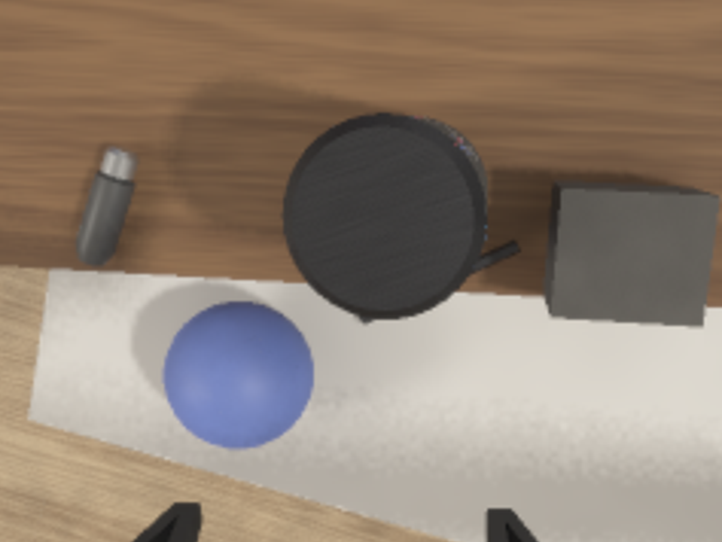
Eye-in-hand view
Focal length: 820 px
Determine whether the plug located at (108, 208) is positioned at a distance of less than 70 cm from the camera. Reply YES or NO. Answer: YES.
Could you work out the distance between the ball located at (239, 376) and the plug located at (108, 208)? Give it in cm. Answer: I'd say 10.7 cm.
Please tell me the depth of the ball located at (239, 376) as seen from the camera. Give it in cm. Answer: The depth is 34.1 cm.
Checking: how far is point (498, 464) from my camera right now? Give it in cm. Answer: 39.7 cm, roughly.
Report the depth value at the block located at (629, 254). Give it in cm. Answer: 32.4 cm, roughly.
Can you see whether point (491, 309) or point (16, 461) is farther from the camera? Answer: Point (16, 461).
